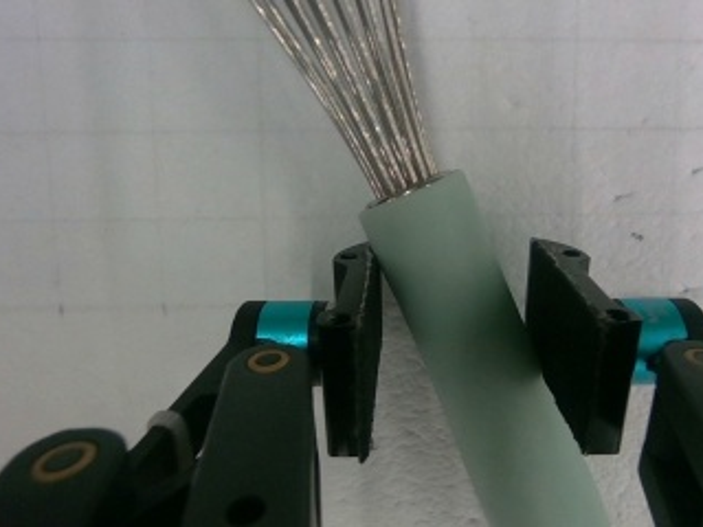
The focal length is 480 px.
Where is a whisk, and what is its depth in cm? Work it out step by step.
Location: (339, 38)
Endpoints: (389, 280), (487, 236)
Size in the image = sqrt((487 - 389)**2 + (280 - 236)**2) = 107 px
Physical size ~ 1.9 cm
Depth = focal length * physical size / size in the image = 480 * 1.9 / 107 = 8.5 cm
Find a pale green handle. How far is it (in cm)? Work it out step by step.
Location: (425, 227)
Endpoints: (436, 387), (531, 347)
Size in the image = sqrt((531 - 436)**2 + (387 - 347)**2) = 103 px
Physical size ~ 1.8 cm
Depth = focal length * physical size / size in the image = 480 * 1.8 / 103 = 8.4 cm
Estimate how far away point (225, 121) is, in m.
0.107
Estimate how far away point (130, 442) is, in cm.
11.3
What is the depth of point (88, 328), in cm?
11.0
